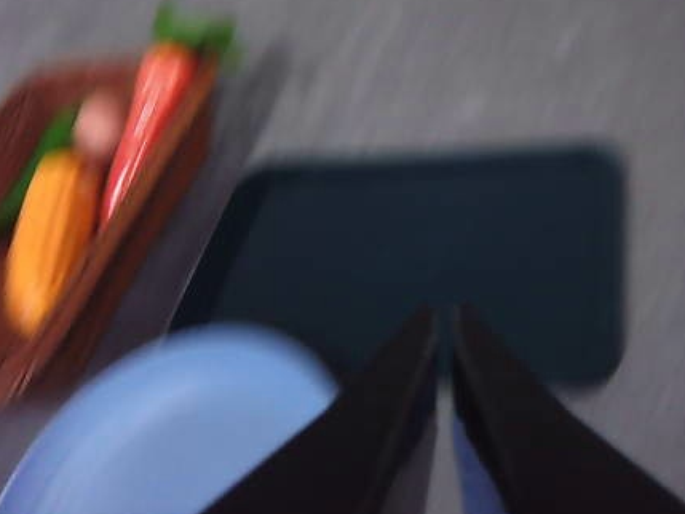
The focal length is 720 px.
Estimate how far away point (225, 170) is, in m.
0.532
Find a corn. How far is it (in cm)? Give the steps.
Position in the image: (53, 230)
Edge pixels: (20, 331), (78, 155)
Apparent size = √((78 − 20)² + (331 − 155)²) = 185 px
True size ≈ 12.0 cm
Depth = focal length × true size / apparent size = 720 × 12.0 / 185 = 46.7 cm
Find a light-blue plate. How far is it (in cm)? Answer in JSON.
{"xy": [163, 433], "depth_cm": 39.3}
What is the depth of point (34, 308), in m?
0.429
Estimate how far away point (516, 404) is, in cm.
8.6
